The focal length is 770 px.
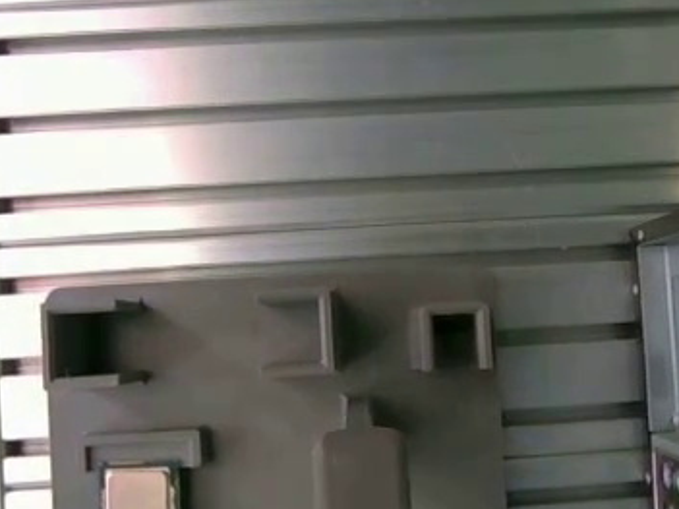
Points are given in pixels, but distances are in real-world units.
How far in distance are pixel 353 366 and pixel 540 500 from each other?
0.115m

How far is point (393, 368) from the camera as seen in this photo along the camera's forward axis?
0.372 meters

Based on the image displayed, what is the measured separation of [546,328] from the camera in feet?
1.240

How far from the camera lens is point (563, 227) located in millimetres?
382

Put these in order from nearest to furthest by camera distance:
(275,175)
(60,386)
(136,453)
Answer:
(60,386)
(136,453)
(275,175)

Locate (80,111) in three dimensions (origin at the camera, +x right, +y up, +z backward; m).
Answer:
(-0.129, 0.071, -0.395)

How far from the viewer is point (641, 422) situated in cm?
37.2

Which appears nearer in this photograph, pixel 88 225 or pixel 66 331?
pixel 66 331

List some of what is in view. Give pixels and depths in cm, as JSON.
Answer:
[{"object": "cpu", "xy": [138, 502], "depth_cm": 35.4}, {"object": "holder", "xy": [252, 411], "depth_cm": 37.1}]

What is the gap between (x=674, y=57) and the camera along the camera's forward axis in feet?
1.278

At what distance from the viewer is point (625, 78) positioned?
38.9cm

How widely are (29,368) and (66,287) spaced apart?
0.045 meters

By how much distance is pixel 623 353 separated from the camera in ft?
1.231

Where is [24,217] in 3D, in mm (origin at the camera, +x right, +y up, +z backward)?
(-156, 18, -390)

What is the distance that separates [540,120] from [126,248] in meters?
0.218

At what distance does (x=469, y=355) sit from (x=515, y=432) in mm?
49

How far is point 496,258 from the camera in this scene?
1.256ft

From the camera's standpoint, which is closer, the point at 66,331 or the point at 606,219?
the point at 66,331
